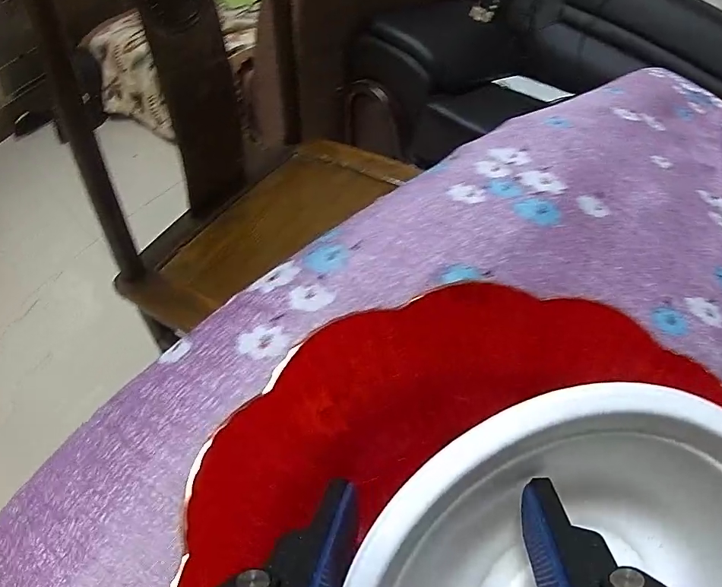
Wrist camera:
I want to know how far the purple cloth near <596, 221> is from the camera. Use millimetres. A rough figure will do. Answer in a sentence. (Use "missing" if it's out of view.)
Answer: Relative to the camera, the purple cloth near <596, 221> sits at a depth of 254 millimetres.
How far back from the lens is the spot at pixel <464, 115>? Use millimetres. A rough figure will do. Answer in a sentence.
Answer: The depth of the spot at pixel <464, 115> is 1073 millimetres.
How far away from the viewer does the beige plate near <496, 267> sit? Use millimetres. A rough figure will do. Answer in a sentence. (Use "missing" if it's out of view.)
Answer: missing
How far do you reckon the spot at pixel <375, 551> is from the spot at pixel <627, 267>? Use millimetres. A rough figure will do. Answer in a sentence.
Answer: In the real scene, the spot at pixel <375, 551> and the spot at pixel <627, 267> are separated by 218 millimetres, point to point.
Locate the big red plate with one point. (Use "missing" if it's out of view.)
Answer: <444, 381>
